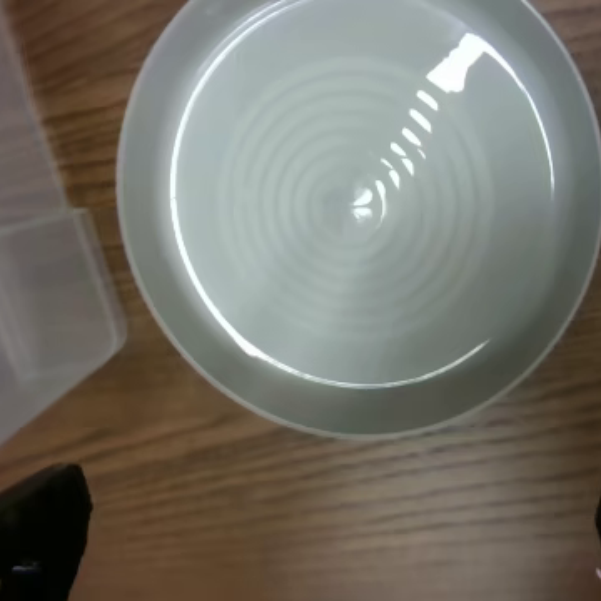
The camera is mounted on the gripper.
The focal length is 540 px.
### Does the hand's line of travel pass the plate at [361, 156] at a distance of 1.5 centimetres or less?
No

